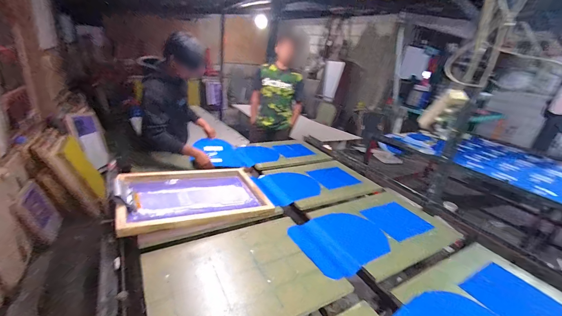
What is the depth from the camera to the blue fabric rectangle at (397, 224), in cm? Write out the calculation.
Opposite edges: (360, 211), (433, 227)
Actual size parallel to the image plane ≈ 39.3 cm
Size in pixels = √((433 - 360)² + (227 - 211)²) = 75 px
Focal length ≈ 260 px
Distance = focal length · actual size / size in pixels = 260 · 39.3 / 75 = 136.2 cm
